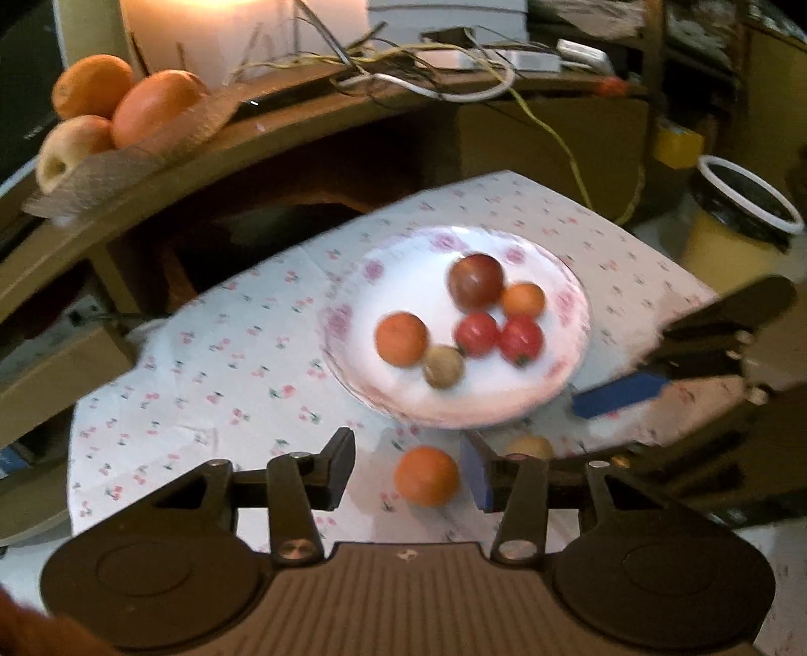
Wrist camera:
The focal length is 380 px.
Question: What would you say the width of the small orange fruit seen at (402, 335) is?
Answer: Around 34 millimetres.

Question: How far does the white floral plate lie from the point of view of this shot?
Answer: Around 297 millimetres.

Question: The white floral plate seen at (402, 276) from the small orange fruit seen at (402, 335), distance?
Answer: Around 81 millimetres.

